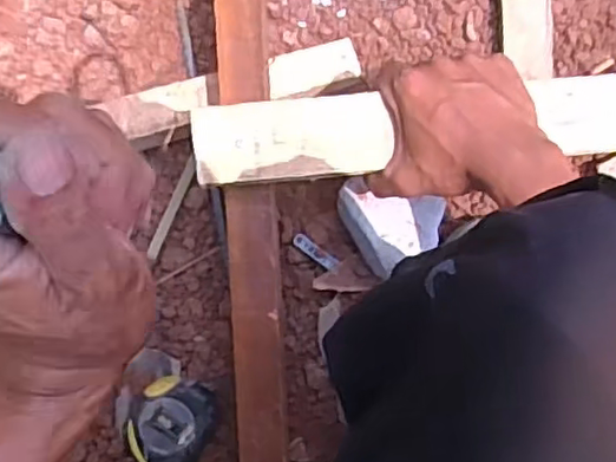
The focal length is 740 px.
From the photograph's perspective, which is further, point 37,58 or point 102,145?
point 37,58

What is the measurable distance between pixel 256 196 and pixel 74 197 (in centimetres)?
33.6

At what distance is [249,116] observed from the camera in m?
0.526

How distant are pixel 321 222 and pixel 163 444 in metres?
0.222

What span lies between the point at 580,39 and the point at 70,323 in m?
0.558

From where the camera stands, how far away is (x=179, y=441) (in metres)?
0.596

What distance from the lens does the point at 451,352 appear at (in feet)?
0.669

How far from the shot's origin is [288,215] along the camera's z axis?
0.648 m

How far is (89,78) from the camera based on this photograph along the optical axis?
67.3 centimetres

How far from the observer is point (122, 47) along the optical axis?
0.673 m

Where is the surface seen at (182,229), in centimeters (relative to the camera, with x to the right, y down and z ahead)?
(-10.9, -0.1, 66.6)

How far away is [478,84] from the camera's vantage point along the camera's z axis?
484 mm

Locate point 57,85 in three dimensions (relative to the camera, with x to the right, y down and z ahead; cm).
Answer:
(-21.6, -12.6, 67.3)

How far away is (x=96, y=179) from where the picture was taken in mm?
257

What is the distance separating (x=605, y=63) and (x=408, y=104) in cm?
26.6

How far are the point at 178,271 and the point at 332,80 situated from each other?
0.690ft

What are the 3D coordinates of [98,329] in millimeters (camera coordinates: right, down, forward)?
(-71, 34, 262)

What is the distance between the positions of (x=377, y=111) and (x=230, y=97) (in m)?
0.115

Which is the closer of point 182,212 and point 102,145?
point 102,145

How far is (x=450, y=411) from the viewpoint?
0.203 meters
